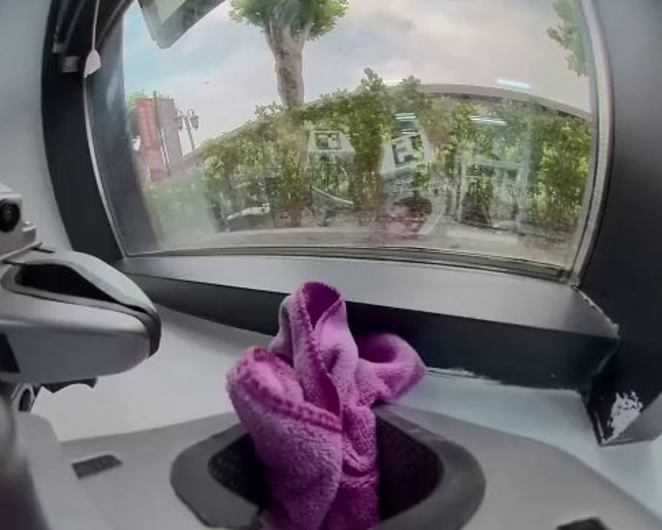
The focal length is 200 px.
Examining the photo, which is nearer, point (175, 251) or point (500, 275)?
point (500, 275)

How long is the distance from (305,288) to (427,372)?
3.87 inches

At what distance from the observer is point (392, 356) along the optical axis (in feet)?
0.319

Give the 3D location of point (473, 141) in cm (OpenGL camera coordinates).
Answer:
(11.1, 10.2, -13.6)

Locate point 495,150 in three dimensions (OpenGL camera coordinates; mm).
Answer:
(128, 95, -131)

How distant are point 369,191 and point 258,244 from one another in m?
0.147

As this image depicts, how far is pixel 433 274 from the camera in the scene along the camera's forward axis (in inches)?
5.70

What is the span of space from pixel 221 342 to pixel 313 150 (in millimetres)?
205

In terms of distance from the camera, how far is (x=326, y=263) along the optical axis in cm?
18.0

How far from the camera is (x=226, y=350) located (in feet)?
0.533

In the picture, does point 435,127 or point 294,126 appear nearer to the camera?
point 435,127

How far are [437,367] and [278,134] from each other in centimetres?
25.3

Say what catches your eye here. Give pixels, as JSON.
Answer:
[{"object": "crumpled purple cloth", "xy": [315, 420]}]

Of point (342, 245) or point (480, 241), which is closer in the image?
point (480, 241)

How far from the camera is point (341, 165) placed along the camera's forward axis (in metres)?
0.188

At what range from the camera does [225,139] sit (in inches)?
8.95

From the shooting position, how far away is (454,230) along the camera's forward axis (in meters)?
0.165

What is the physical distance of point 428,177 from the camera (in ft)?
0.530
